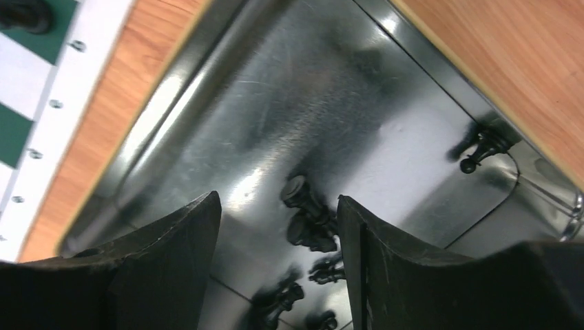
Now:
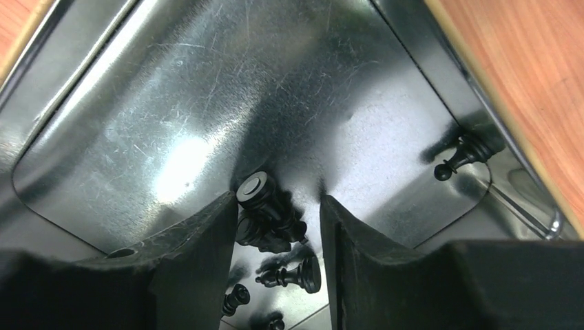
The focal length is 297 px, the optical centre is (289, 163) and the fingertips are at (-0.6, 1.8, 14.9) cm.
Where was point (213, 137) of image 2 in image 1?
[266, 153]
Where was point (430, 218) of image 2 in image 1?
[464, 212]
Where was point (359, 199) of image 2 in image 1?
[395, 198]
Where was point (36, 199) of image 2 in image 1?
[131, 213]
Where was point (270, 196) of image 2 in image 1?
[308, 195]
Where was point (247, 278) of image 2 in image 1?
[302, 278]
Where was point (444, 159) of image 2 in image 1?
[468, 154]
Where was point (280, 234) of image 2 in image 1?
[326, 234]
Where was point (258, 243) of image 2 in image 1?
[308, 243]
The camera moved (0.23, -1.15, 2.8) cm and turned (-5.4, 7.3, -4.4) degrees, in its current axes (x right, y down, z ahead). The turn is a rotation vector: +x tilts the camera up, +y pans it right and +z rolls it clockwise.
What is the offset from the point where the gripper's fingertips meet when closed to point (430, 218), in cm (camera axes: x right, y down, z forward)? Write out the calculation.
Same point in image 1: (464, 212)
Lens distortion: small
Corrected for the turn = (464, 212) rotated by (5.4, -7.3, 4.4) degrees = (412, 192)
Parallax in y = 192 − 218 = -26 px
Pixels from centre = 192 − 163 = 29 px
Depth = (focal length × move down − pixels from centre × move ahead) / parallax = (297 × (-1.15) − 29 × 2.8) / (-26) = (-341.55 − 81.2) / (-26) = -422.75 / (-26) = 16.3 cm
Right of the camera = (x − centre x) × depth / focal length = (430 − 289) × 16.3 / 297 = 7.7 cm
Down from the camera = (y − centre y) × depth / focal length = (218 − 163) × 16.3 / 297 = 3.0 cm
Offset = (right, down, depth) − fingertips = (7.7, 3.0, 16.3) − (-0.6, 1.8, 14.9) = (8.3, 1.2, 1.4) cm
Between the fingers? no
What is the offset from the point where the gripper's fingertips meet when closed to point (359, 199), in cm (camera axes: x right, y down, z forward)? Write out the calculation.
Same point in image 1: (395, 198)
Lens distortion: small
Corrected for the turn = (395, 198) rotated by (5.4, -7.3, 4.4) degrees = (352, 175)
Parallax in y = 175 − 199 = -24 px
Pixels from centre = 175 − 163 = 12 px
Depth = (focal length × move down − pixels from centre × move ahead) / parallax = (297 × (-1.15) − 12 × 2.8) / (-24) = (-341.55 − 33.6) / (-24) = -375.15 / (-24) = 15.6 cm
Right of the camera = (x − centre x) × depth / focal length = (359 − 289) × 15.6 / 297 = 3.7 cm
Down from the camera = (y − centre y) × depth / focal length = (199 − 163) × 15.6 / 297 = 1.9 cm
Offset = (right, down, depth) − fingertips = (3.7, 1.9, 15.6) − (-0.6, 1.8, 14.9) = (4.3, 0.1, 0.7) cm
Between the fingers? maybe
